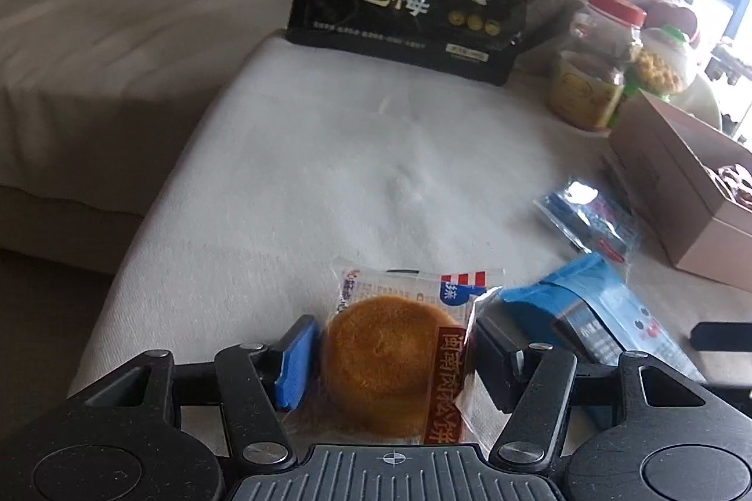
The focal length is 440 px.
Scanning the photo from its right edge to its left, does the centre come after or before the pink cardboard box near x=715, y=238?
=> After.
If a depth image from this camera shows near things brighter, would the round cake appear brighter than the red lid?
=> Yes.
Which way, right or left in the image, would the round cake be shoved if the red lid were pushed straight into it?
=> Left.
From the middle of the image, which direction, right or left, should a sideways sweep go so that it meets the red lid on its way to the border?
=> Right.
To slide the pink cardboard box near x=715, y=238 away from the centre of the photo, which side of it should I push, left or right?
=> Left.
